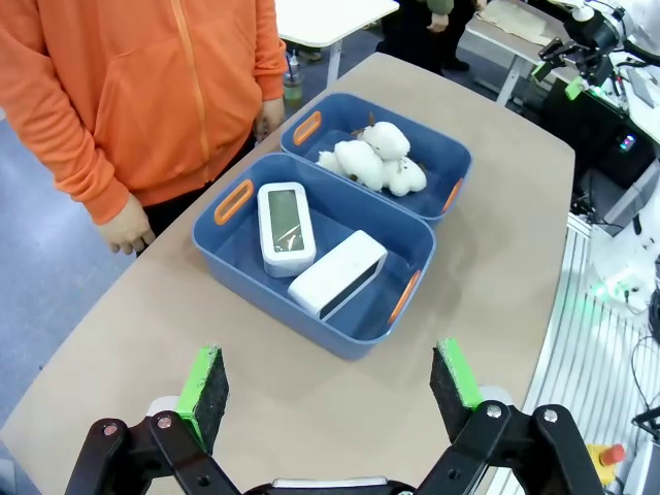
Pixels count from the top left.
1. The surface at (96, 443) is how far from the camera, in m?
0.077 meters
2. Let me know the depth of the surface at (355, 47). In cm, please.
254.3 centimeters
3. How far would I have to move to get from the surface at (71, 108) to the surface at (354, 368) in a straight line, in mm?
514 millimeters
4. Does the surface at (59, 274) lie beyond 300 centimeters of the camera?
no
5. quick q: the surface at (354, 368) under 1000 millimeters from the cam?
yes
